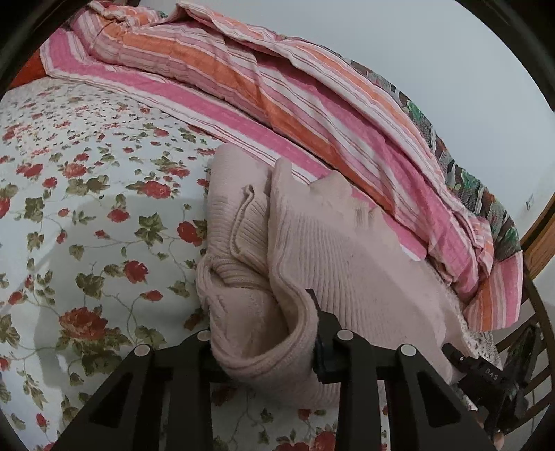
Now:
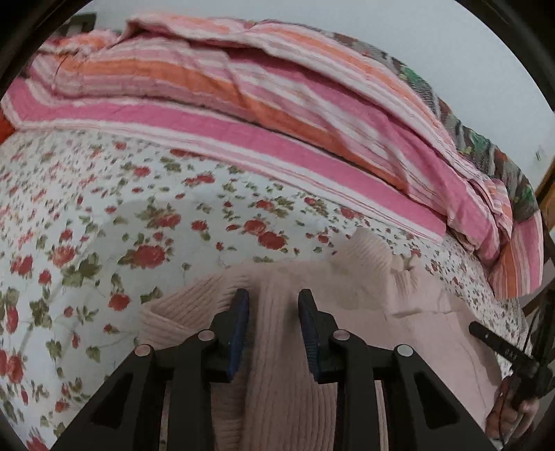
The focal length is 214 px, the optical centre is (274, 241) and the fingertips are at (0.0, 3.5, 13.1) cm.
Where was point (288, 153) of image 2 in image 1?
[290, 154]
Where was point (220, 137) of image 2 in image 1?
[234, 126]
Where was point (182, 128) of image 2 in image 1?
[202, 111]
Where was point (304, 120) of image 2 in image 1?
[310, 128]
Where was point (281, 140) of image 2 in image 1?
[285, 142]
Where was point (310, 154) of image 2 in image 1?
[309, 160]
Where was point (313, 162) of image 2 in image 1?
[311, 167]
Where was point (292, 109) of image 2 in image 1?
[301, 117]
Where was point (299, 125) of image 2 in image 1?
[304, 132]
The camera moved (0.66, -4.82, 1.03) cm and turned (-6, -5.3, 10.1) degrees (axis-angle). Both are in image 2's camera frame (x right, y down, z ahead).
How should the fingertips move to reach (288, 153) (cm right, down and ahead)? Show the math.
In image 1: (290, 154)
Lens distortion: small
Corrected for the turn = (290, 154) rotated by (6, 5.3, -10.1) degrees = (293, 122)
Shift in y = 122 - 153 = -31 px
Pixels from centre = 122 - 241 = -119 px
Depth = (focal length * move down - pixels from centre * move ahead) / shift = (214 * (-4.82) - (-119) * 1.03) / (-31) = (-1031.48 - (-122.57)) / (-31) = -908.91 / (-31) = 29.3 cm
Right of the camera ≈ 2.0 cm
Down from the camera ≈ -12.8 cm
Offset = (right, down, depth) - fingertips = (2.0, -12.8, 29.3) - (0.0, 3.5, 13.1) = (2.0, -16.3, 16.2) cm
Between the fingers? no
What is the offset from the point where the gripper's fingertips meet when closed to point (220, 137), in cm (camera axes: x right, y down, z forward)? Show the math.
In image 1: (234, 126)
Lens distortion: too large to triangulate
Depth ≈ 26.5 cm
Right of the camera ≈ -7.4 cm
Down from the camera ≈ -14.5 cm
Offset = (right, down, depth) - fingertips = (-7.4, -14.5, 26.5) - (0.0, 3.5, 13.1) = (-7.4, -18.0, 13.4) cm
Between the fingers? no
